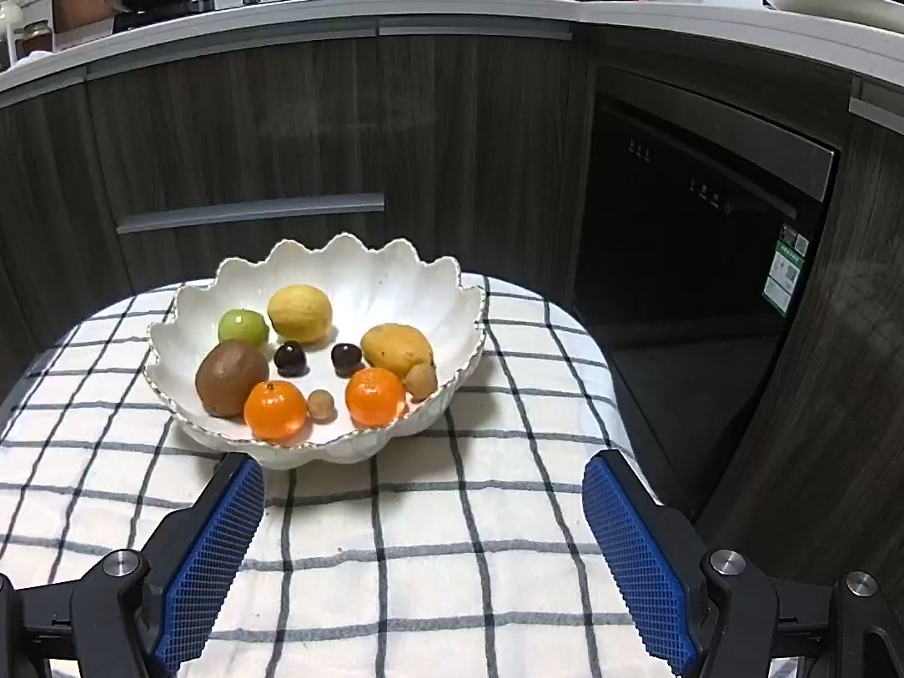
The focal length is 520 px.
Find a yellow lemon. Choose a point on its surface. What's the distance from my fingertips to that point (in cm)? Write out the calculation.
Where the fingertips would meet: pixel (427, 462), depth ≈ 12.9 cm
Yellow lemon: pixel (298, 314), depth ≈ 45.1 cm
Forward = object depth - fingertip depth = 45.1 - 12.9 = 32.2 cm
Right of the fingertips ≈ -11.2 cm
Down from the fingertips ≈ -4.1 cm
Straight-line distance = √(forward² + right² + down²) = √(32.2² + (-11.2)² + (-4.1)²) = 34.3 cm
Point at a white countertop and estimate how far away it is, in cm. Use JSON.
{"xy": [499, 12], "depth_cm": 78.7}
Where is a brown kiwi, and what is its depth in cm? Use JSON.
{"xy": [232, 377], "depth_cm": 37.9}
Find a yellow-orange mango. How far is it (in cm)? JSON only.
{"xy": [397, 350], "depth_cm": 41.6}
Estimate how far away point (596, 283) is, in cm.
96.6
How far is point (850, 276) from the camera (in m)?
0.336
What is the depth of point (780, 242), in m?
0.429
